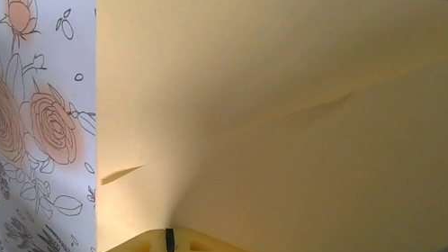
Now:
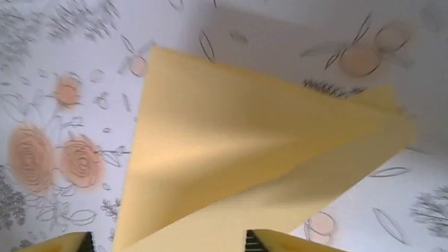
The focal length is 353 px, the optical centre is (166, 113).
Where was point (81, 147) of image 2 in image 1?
[50, 103]
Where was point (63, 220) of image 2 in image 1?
[47, 203]
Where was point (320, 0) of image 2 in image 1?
out of view
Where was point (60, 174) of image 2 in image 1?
[33, 141]
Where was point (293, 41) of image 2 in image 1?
out of view
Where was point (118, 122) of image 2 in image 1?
[93, 64]
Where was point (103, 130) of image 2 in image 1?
[75, 77]
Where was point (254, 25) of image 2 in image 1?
out of view
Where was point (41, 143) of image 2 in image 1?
[6, 95]
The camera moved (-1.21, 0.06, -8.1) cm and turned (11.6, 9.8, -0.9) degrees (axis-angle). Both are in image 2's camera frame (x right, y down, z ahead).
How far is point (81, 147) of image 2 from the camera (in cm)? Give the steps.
Same point in image 1: (50, 103)
Lens distortion: small
Corrected for the turn = (50, 103) rotated by (-11.6, -9.8, 0.9) degrees = (-25, 175)
Shift in x = -25 - 81 = -106 px
Pixels from centre = -25 - 166 = -191 px
Depth = (focal length · move right - pixels from centre · move ahead) / shift = (353 · (-1.21) - (-191) · (-8.1)) / (-106) = (-427.13 - 1547.1) / (-106) = -1974.23 / (-106) = 18.6 cm
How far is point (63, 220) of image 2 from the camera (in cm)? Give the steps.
Same point in image 1: (47, 203)
Lens distortion: small
Corrected for the turn = (47, 203) rotated by (-11.6, -9.8, 0.9) degrees = (-41, 293)
Shift in x = -41 - 63 = -104 px
Pixels from centre = -41 - 166 = -207 px
Depth = (focal length · move right - pixels from centre · move ahead) / shift = (353 · (-1.21) - (-207) · (-8.1)) / (-104) = (-427.13 - 1676.7) / (-104) = -2103.83 / (-104) = 20.2 cm
